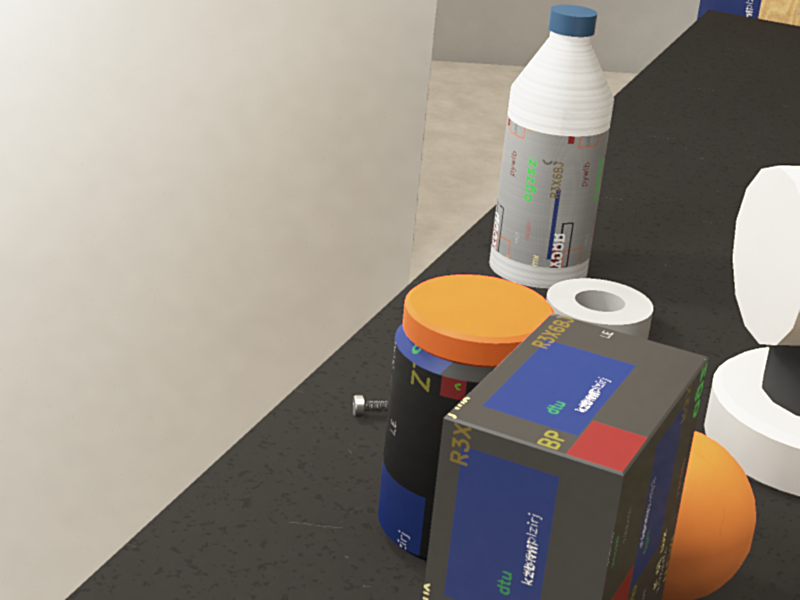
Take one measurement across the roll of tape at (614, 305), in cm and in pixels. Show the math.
Real span ≈ 6.7 cm
Edge pixels: (550, 288), (651, 316)
Span in pixels = √((651 − 550)² + (316 − 288)²) = 105 px
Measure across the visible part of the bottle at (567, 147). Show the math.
Real span ≈ 6.6 cm
Edge pixels: (505, 139), (605, 153)
Span in pixels = √((605 − 505)² + (153 − 139)²) = 101 px
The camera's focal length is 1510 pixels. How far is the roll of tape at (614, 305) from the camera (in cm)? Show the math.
Depth = focal length × real span / span in pixels = 1510 × 6.7 / 105 = 96.4 cm
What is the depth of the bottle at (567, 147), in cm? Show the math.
Depth = focal length × real span / span in pixels = 1510 × 6.6 / 101 = 98.7 cm
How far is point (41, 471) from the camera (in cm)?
129.4
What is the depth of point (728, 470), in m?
0.671
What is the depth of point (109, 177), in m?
1.281
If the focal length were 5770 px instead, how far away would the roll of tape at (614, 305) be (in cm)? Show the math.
Depth = focal length × real span / span in pixels = 5770 × 6.7 / 105 = 368.2 cm
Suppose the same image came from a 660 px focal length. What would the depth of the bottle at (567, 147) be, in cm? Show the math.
Depth = focal length × real span / span in pixels = 660 × 6.6 / 101 = 43.1 cm
